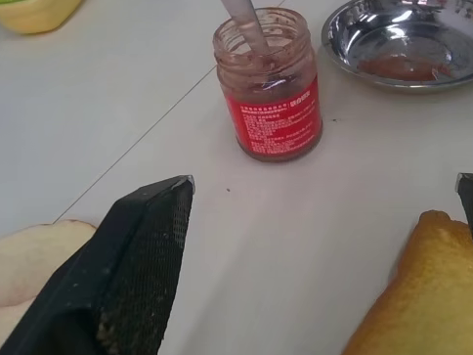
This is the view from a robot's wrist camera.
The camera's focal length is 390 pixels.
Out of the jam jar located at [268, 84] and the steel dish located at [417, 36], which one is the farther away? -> The steel dish
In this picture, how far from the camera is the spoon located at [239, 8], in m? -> 0.193 m
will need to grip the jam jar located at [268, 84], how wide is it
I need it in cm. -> 5.4 cm
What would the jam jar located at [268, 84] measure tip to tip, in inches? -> 3.6 in
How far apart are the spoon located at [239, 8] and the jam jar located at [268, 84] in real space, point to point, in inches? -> 1.6 in
